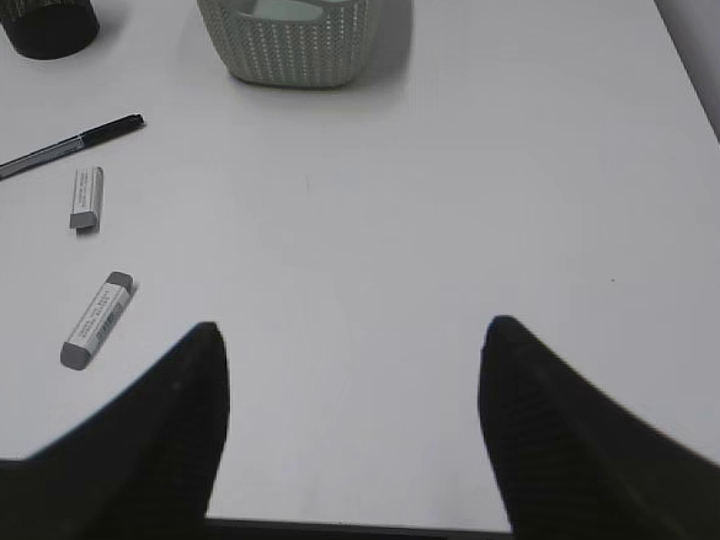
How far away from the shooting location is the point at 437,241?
42.9cm

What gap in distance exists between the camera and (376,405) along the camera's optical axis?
36.0cm

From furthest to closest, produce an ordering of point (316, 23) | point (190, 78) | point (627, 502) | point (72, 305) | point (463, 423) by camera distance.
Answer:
point (190, 78), point (316, 23), point (72, 305), point (463, 423), point (627, 502)

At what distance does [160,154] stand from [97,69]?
0.420ft

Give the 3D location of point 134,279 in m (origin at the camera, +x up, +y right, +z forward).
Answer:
(-0.006, -0.151, 0.409)

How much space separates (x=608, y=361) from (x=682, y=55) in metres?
0.364

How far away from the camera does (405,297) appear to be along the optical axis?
1.319 ft

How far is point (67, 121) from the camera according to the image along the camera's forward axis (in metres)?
0.497

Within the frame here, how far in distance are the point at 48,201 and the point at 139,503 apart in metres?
0.430

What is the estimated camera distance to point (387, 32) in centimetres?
57.0

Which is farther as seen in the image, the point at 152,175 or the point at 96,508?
the point at 152,175

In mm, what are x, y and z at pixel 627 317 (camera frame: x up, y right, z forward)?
(-31, 172, 394)

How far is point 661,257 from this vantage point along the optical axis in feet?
1.380

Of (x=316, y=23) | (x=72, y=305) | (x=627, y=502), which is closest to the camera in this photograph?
(x=627, y=502)

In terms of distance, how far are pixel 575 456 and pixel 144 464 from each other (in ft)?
0.180

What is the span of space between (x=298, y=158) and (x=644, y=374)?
0.288 meters

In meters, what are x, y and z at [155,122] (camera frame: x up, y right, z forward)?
(0.122, -0.169, 0.497)

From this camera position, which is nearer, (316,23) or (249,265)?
(249,265)

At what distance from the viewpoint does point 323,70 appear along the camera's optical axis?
1.638ft

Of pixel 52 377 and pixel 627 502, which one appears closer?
pixel 627 502

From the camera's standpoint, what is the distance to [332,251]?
42.3 centimetres

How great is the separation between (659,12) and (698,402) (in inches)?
16.26

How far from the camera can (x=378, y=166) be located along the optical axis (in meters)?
0.470
